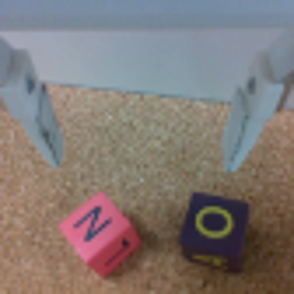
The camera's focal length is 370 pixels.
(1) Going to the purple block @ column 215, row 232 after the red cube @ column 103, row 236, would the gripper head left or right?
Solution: right
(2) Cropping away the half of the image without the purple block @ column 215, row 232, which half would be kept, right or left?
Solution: right
